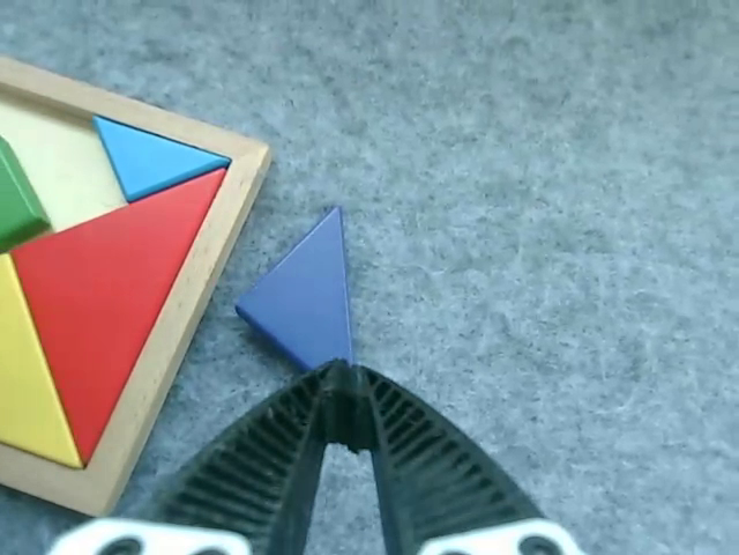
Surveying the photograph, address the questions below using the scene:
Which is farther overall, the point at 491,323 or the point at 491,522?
the point at 491,323

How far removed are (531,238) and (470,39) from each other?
8.5 centimetres

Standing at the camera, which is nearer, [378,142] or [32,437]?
[32,437]

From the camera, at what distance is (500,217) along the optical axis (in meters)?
0.182

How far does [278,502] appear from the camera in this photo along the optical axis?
0.081 m

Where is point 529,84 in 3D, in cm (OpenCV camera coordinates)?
(5.6, -7.4, 20.0)

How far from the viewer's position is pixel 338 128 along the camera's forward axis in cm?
18.8

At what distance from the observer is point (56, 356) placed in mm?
148

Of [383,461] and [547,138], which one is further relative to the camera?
[547,138]

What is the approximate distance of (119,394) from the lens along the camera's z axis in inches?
5.78

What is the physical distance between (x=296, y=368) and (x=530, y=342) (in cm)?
7.6

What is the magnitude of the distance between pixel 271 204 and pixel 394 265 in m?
0.047

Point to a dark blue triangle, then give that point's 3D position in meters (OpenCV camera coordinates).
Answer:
(301,296), at (-0.025, 0.006, 0.157)

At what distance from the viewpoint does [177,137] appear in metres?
0.172

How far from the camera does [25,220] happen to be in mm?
158

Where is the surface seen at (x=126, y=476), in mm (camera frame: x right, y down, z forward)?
(-71, 55, 144)

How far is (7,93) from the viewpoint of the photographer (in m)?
0.176

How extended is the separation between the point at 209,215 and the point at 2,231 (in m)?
0.060
